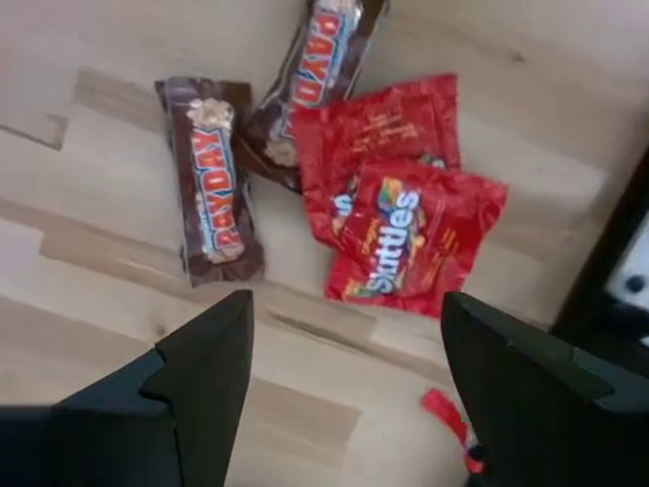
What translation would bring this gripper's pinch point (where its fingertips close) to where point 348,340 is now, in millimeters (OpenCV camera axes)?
(4, 37, 142)

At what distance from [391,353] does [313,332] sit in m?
0.047

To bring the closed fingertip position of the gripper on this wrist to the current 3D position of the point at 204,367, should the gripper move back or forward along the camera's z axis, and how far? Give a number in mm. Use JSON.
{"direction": "back", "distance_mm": 41}

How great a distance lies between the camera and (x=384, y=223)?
0.699 feet

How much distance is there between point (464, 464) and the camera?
0.276m

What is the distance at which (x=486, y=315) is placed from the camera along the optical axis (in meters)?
0.092

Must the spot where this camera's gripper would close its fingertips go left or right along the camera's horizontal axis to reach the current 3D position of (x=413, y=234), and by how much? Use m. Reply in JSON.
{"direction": "right", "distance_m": 0.034}

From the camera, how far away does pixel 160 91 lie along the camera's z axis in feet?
0.687

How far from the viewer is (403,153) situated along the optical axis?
0.703 ft

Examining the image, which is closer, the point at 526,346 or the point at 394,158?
the point at 526,346

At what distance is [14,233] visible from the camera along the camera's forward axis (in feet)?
0.750

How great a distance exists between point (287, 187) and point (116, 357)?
0.141 m

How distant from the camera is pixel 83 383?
0.253 m

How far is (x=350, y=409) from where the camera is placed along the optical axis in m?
0.263

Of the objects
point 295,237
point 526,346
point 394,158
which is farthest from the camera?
point 295,237

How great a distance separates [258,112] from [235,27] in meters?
0.043

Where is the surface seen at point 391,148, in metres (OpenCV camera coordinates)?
(0.032, -0.046, 0.213)

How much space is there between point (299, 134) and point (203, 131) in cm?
4.3

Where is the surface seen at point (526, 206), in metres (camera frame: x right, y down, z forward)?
(0.107, -0.020, 0.233)

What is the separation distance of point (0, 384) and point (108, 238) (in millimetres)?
115

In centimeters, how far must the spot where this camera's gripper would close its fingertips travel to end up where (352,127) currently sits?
12.0

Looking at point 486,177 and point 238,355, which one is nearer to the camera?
point 238,355

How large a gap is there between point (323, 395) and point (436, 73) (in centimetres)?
18.7

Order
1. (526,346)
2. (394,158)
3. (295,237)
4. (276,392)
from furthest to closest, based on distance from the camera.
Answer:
(276,392), (295,237), (394,158), (526,346)

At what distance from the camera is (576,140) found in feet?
0.739

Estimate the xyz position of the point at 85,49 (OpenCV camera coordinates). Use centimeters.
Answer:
(-11.4, -9.3, 20.6)

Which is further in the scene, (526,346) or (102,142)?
(102,142)
